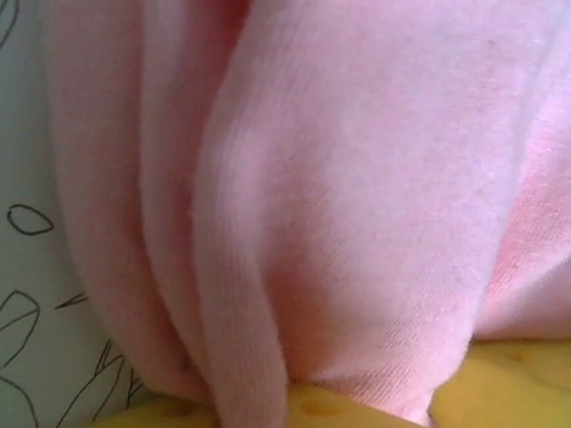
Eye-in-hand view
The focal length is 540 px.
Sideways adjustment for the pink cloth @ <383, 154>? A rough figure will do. right 2 centimetres
